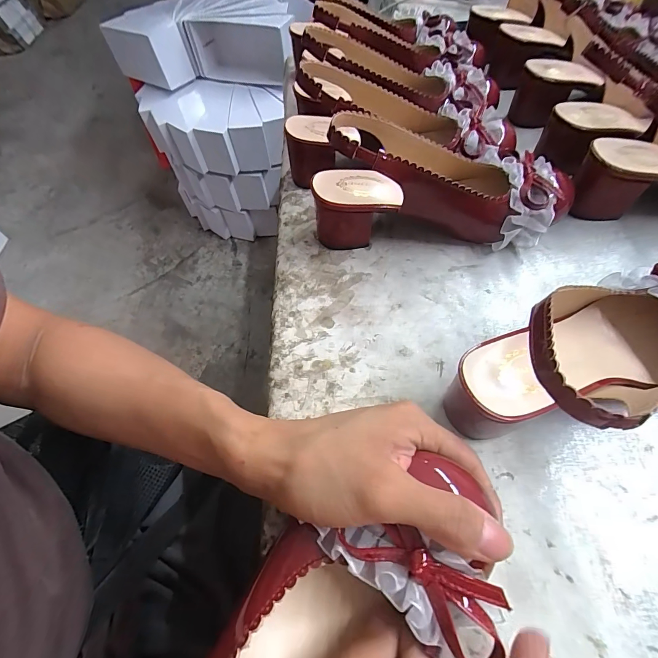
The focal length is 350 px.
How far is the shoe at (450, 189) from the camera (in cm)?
31.7
